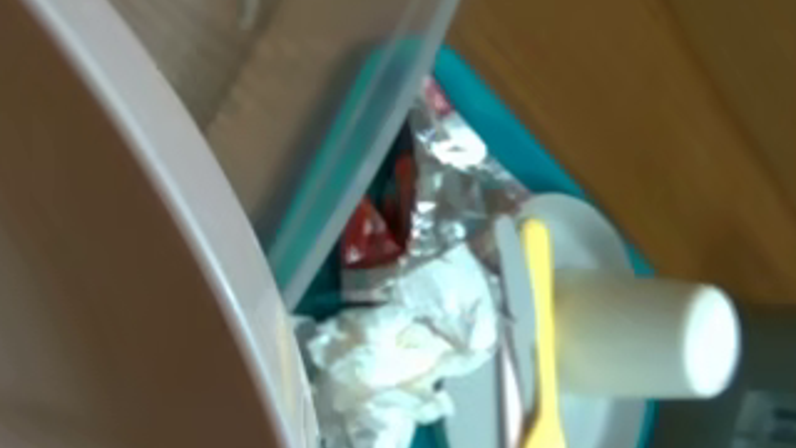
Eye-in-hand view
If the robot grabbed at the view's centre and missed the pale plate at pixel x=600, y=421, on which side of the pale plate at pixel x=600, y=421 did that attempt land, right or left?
Left.
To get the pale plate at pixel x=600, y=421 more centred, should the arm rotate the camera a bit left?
No.
